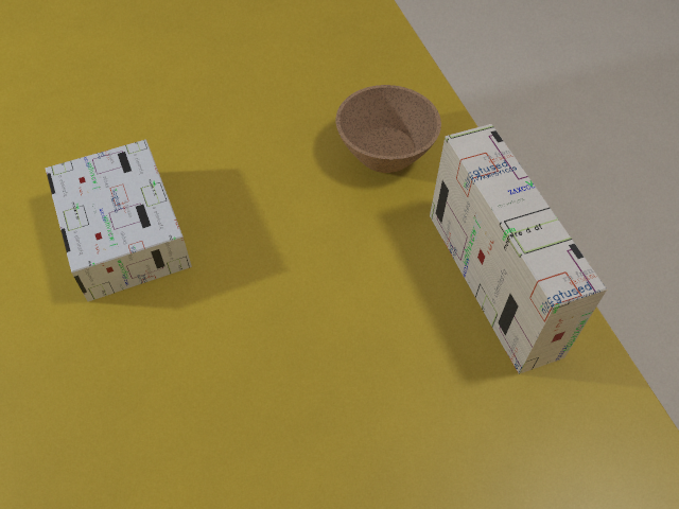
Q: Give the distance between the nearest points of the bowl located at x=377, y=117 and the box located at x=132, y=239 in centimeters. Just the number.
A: 14.6
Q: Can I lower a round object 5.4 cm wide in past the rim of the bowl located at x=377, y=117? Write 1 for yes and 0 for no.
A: 1
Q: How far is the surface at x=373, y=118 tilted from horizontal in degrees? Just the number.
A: 59
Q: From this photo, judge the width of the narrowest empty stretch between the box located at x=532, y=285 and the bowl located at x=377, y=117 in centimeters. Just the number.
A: 3.5
